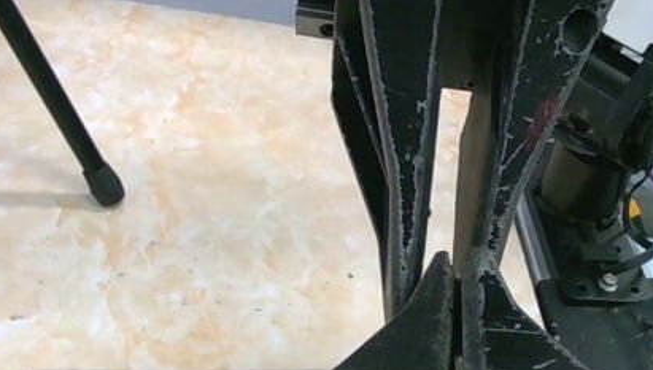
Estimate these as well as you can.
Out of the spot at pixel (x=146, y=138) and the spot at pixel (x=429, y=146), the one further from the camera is the spot at pixel (x=146, y=138).
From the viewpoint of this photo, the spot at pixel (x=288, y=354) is 39.6 cm away.
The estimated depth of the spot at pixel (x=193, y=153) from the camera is 52.5 cm.
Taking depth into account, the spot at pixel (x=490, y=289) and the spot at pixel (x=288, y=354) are 29.3 cm apart.
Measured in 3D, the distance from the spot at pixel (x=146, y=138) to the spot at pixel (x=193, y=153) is 3.5 cm.
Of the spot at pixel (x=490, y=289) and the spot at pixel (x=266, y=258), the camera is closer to the spot at pixel (x=490, y=289).
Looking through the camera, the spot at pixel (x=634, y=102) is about 40.3 cm away.
